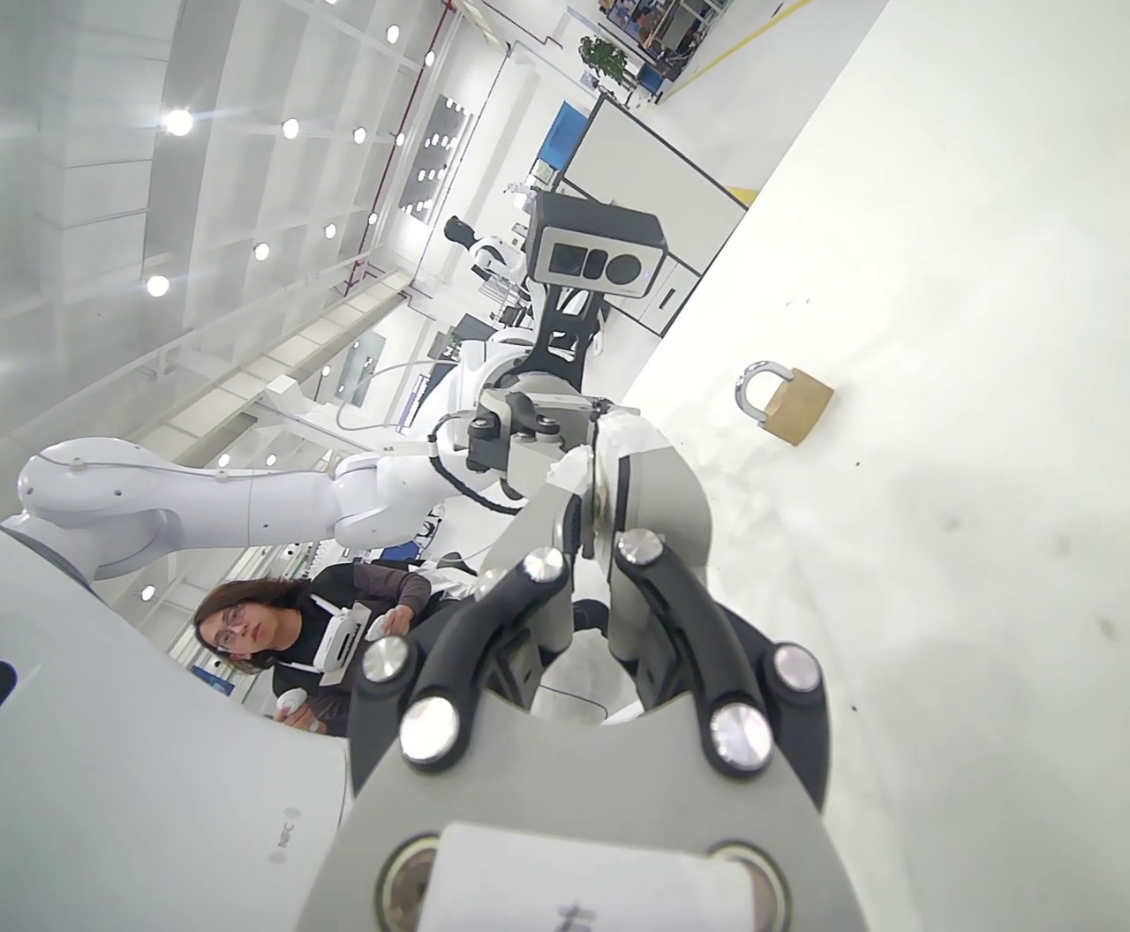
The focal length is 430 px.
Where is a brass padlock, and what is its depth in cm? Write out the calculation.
Pixel: (794, 409)
Edge pixels: (762, 427), (796, 370)
Apparent span = √((796 − 762)² + (427 − 370)²) = 66 px
Real span ≈ 4.1 cm
Depth = focal length × real span ÷ apparent span = 430 × 4.1 ÷ 66 = 26.7 cm
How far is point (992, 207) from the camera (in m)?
0.22
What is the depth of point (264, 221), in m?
3.78
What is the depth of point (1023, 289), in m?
0.19
